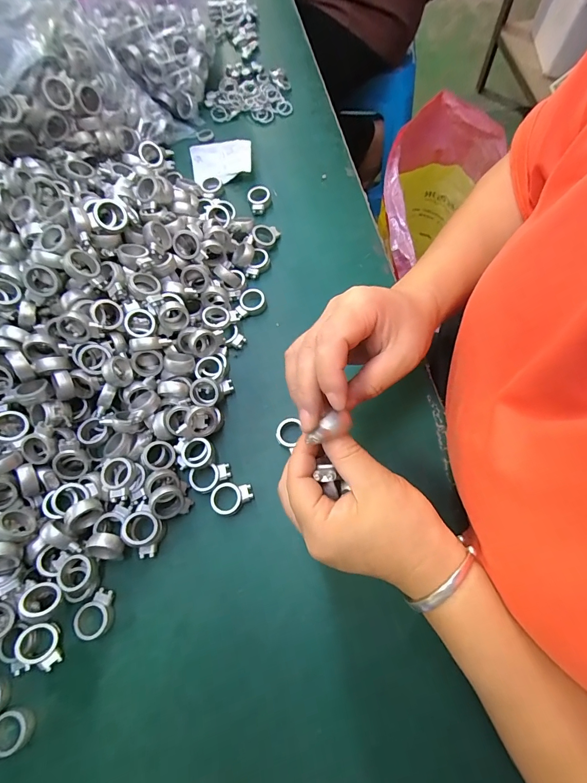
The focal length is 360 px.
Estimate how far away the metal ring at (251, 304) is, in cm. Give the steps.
Opposite edges: (238, 303), (266, 303)
Actual size ≈ 2.8 cm
Apparent size = 266 − 238 = 28 px
Distance = focal length × actual size / apparent size = 360 × 2.8 / 28 = 36.0 cm
